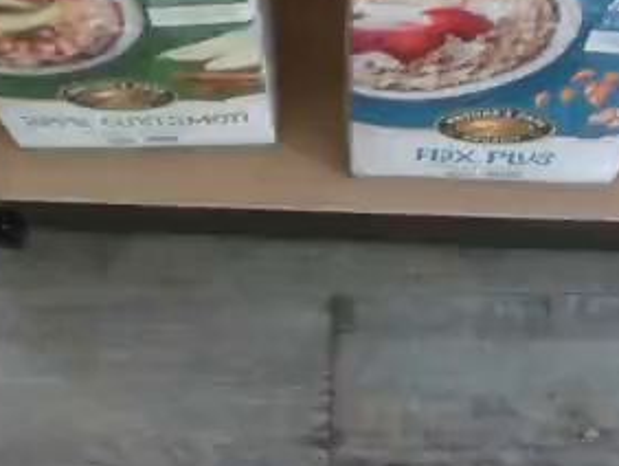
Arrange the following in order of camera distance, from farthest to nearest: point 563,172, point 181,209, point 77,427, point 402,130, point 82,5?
1. point 77,427
2. point 181,209
3. point 563,172
4. point 402,130
5. point 82,5

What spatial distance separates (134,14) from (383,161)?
0.163 meters

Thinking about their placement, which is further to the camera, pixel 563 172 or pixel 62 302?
pixel 62 302

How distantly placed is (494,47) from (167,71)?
0.442ft

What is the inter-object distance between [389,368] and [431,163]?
0.139 m

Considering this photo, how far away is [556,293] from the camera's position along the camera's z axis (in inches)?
27.74

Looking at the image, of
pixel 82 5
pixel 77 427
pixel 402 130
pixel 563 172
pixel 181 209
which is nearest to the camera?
pixel 82 5

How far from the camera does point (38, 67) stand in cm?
53.9

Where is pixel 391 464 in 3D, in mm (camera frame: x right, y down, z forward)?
(43, 121, 688)

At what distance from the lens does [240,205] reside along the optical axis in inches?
25.32

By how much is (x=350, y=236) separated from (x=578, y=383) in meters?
0.143

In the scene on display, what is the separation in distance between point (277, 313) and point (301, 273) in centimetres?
2.5

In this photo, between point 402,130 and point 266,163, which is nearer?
point 402,130

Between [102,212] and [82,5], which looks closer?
[82,5]

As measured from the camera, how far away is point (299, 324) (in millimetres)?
707

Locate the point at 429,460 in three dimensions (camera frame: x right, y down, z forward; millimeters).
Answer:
(63, 119, 688)

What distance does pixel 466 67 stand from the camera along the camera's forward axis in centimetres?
51.0

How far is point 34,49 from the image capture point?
20.51 inches

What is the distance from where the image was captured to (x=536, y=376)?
69.5 centimetres

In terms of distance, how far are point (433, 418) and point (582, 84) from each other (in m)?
0.237

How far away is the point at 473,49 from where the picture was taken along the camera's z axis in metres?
0.498

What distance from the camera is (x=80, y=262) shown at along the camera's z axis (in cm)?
72.1

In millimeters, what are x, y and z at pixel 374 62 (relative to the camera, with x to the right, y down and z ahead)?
(25, -65, 509)
